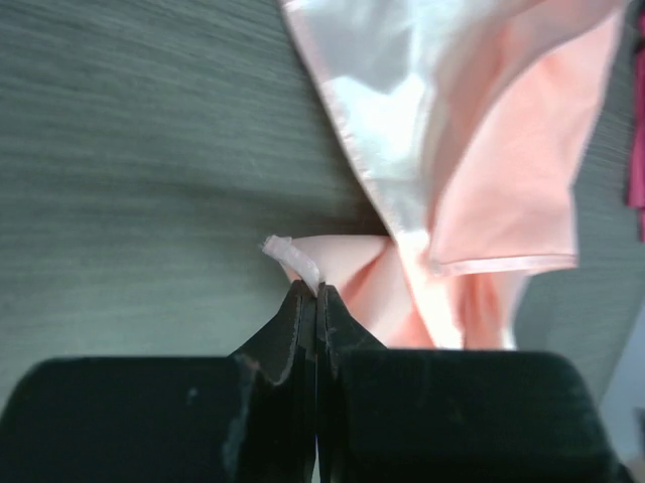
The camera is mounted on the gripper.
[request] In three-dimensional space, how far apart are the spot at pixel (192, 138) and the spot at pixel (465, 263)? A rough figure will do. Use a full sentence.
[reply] Going straight from the spot at pixel (192, 138) to the spot at pixel (465, 263) covers 160 mm.
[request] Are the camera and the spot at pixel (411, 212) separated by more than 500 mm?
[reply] no
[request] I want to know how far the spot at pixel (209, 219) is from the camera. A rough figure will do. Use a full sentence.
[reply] Looking through the camera, the spot at pixel (209, 219) is about 178 mm away.
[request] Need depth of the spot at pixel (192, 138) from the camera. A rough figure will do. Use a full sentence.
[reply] The camera is separated from the spot at pixel (192, 138) by 164 mm.
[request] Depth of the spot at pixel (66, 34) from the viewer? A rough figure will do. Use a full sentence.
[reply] The spot at pixel (66, 34) has a depth from the camera of 132 mm.
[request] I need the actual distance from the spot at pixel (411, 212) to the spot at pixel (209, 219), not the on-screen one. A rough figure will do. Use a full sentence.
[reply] A straight line from the spot at pixel (411, 212) to the spot at pixel (209, 219) would be 107 mm long.
